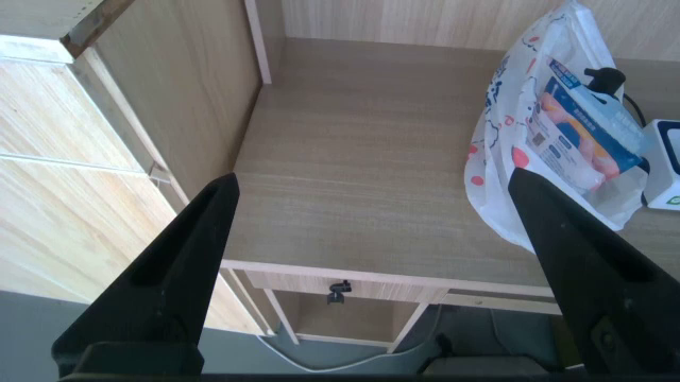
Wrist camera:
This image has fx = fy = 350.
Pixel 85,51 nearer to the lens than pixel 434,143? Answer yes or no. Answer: yes
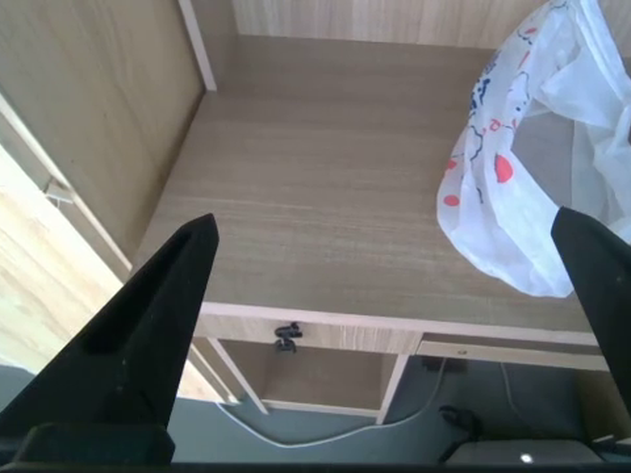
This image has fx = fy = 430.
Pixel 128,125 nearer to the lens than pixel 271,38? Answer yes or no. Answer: yes
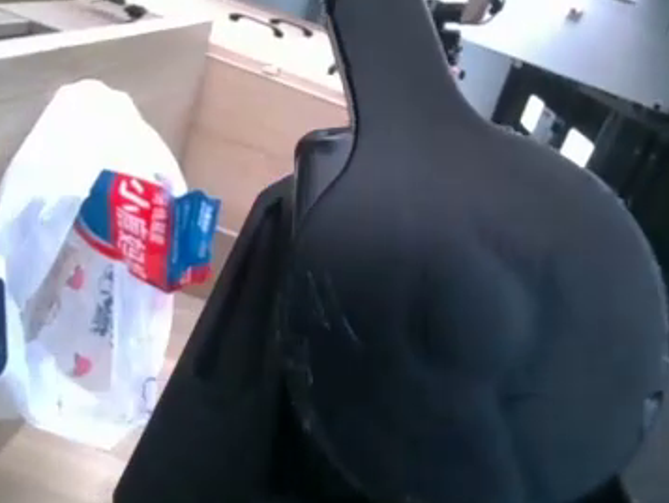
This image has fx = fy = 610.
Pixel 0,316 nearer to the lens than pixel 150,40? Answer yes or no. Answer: yes
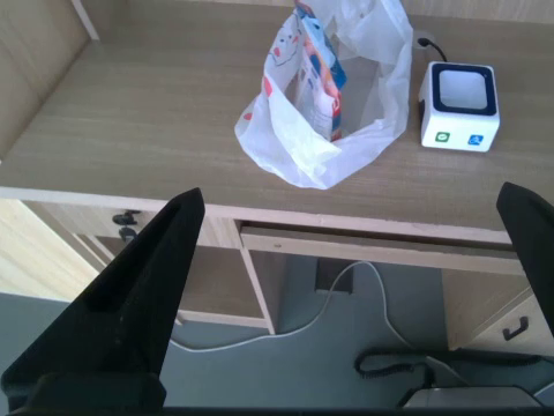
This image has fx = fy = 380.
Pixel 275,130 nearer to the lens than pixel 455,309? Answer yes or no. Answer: yes
